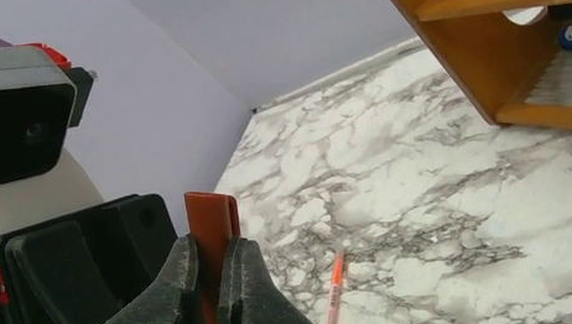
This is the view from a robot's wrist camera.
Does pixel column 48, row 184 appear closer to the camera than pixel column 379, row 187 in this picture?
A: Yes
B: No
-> A
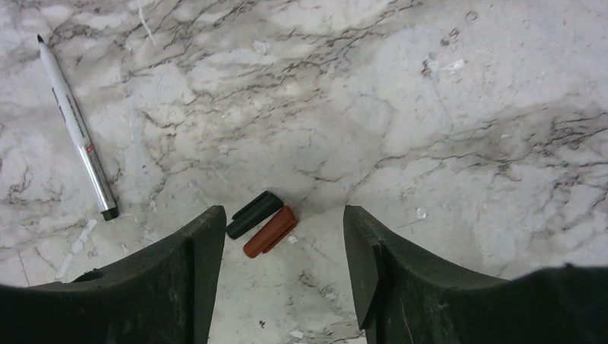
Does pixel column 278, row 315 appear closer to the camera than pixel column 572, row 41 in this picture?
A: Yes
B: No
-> B
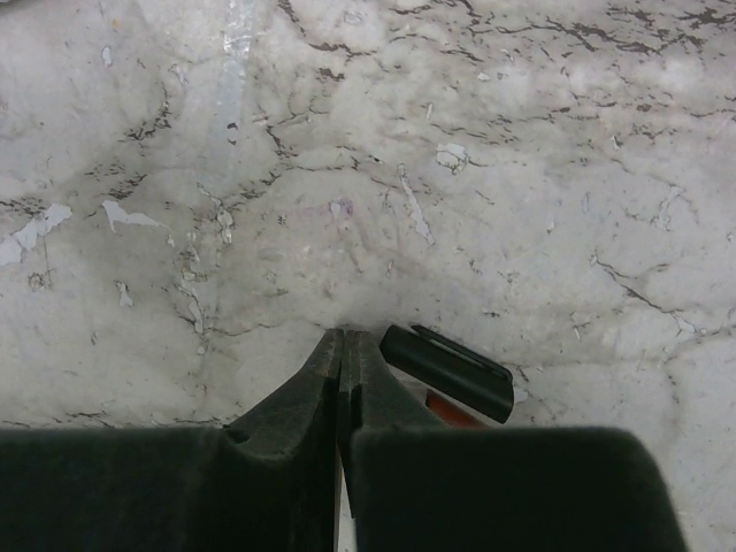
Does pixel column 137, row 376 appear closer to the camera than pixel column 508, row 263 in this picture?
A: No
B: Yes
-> A
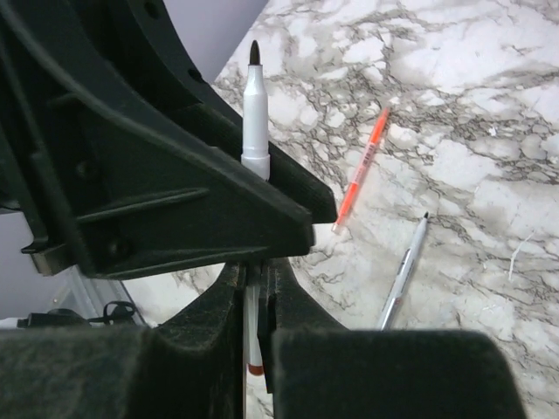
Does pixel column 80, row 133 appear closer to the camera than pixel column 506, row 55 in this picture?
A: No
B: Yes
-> B
